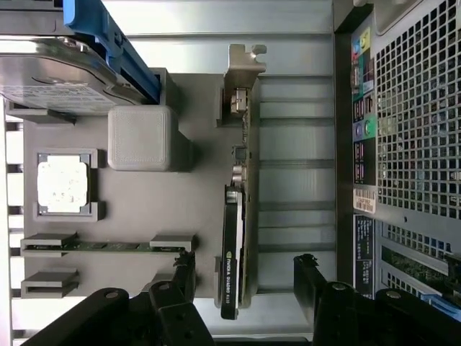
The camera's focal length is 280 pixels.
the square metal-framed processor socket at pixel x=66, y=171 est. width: 0.049 metres.
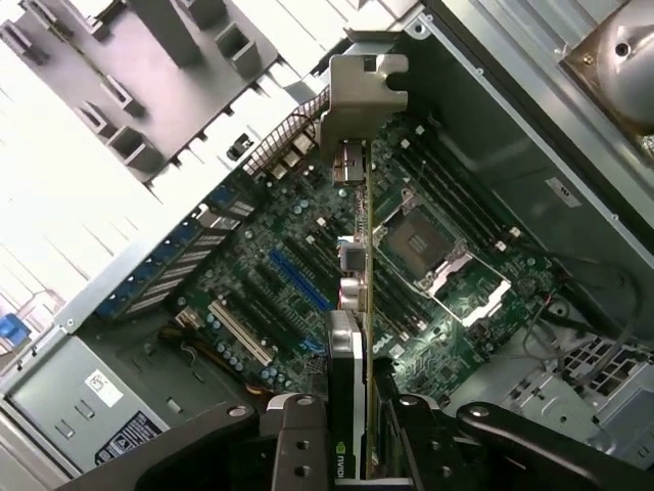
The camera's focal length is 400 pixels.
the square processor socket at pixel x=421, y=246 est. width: 0.058 metres.
